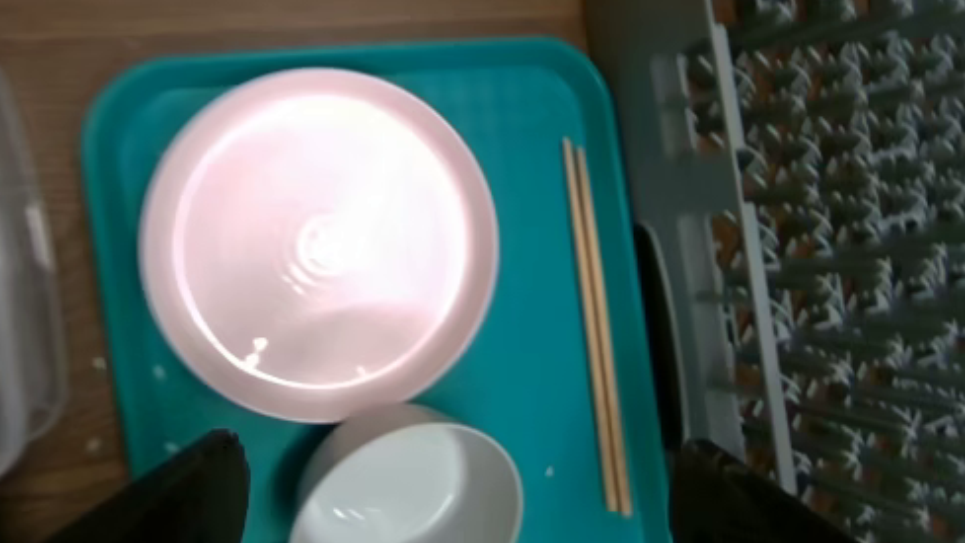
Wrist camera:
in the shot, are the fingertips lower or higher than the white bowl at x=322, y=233 Lower
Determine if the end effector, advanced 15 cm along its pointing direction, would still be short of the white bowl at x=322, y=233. Yes
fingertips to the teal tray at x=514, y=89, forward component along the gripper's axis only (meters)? About 0.334 m
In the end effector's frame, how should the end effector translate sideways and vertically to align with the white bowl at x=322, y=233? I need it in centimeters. 7.7 cm to the left, 8.3 cm down
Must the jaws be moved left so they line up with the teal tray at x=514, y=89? No
